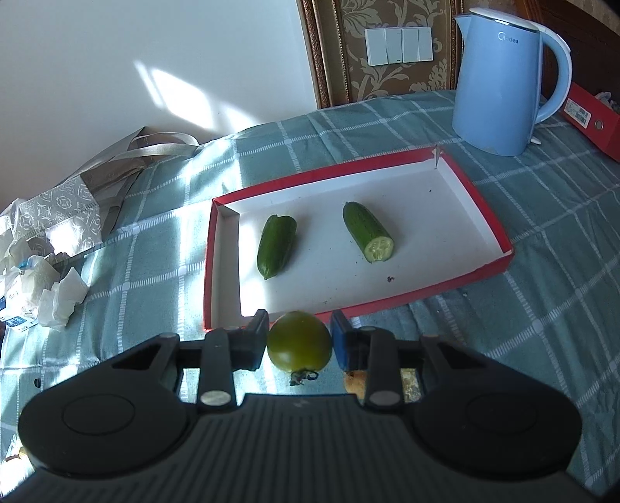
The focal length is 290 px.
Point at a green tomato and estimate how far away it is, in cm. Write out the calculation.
Pixel: (299, 340)
Opposite edges: (275, 367), (324, 324)
Span in the image = sqrt((324 - 275)**2 + (367 - 324)**2) = 65 px
Actual span ~ 3.2 cm
Distance from the camera = focal length * actual span / span in the image = 290 * 3.2 / 65 = 14.3 cm
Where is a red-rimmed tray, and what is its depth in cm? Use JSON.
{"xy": [480, 201], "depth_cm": 27.9}
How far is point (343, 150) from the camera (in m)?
0.421
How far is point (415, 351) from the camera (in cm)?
8.6
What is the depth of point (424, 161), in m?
0.357
